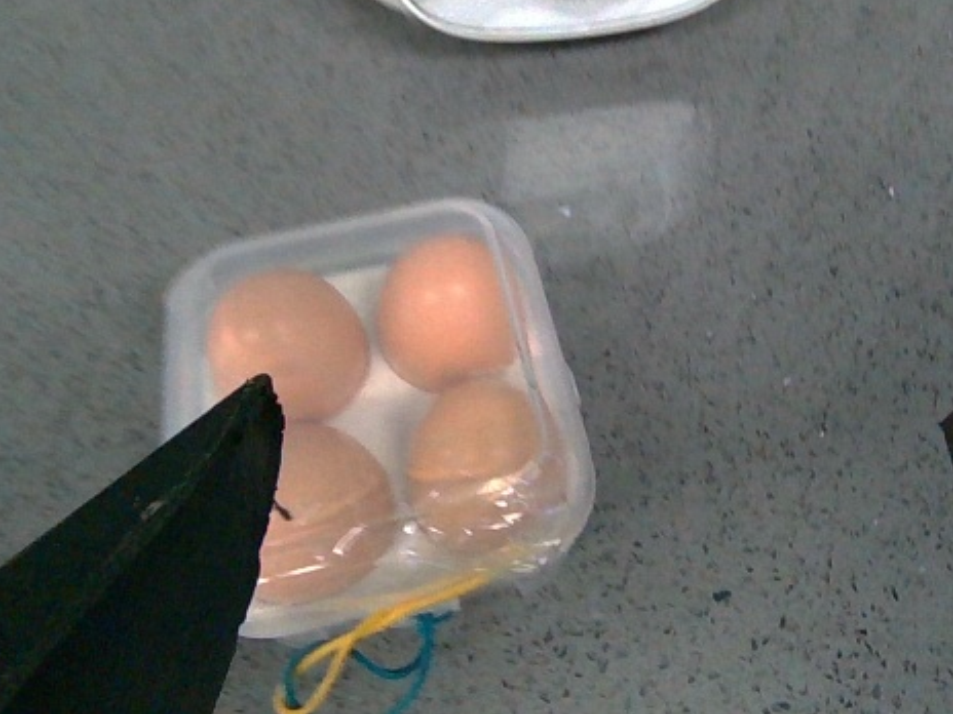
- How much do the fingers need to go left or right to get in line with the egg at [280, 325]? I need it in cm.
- 7.4 centimetres to the left
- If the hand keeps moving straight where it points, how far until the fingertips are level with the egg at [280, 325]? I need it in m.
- 0.088 metres
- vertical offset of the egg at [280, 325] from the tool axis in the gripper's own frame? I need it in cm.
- 5.2 centimetres down
